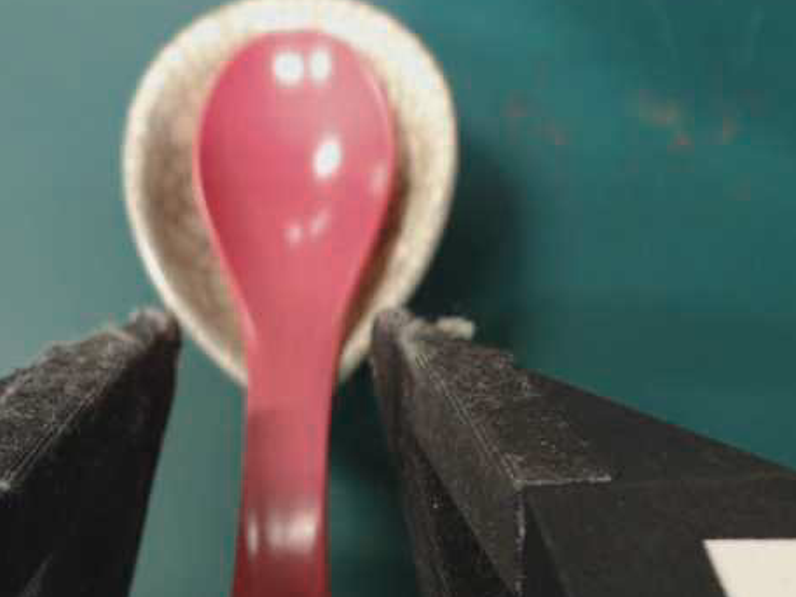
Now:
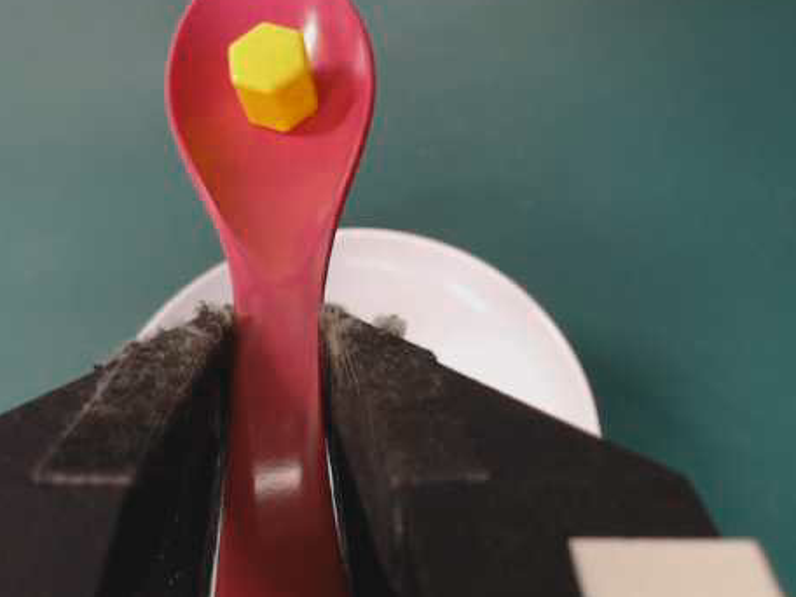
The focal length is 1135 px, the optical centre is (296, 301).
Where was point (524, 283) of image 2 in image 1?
out of view
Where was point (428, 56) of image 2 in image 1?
out of view
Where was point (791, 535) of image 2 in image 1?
out of view
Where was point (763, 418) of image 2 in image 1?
out of view
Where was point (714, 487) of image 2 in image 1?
out of view
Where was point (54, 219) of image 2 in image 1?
out of view
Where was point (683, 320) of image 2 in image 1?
out of view
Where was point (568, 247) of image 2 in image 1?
out of view
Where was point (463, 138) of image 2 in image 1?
out of view
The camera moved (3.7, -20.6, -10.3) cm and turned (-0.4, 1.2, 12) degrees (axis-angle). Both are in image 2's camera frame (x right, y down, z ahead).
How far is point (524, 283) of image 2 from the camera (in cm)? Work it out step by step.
In image 1: out of view, so can't triangulate
Estimated depth ≈ 41.8 cm
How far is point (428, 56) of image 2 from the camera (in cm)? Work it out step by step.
In image 1: out of view, so can't triangulate
Estimated depth ≈ 47.3 cm
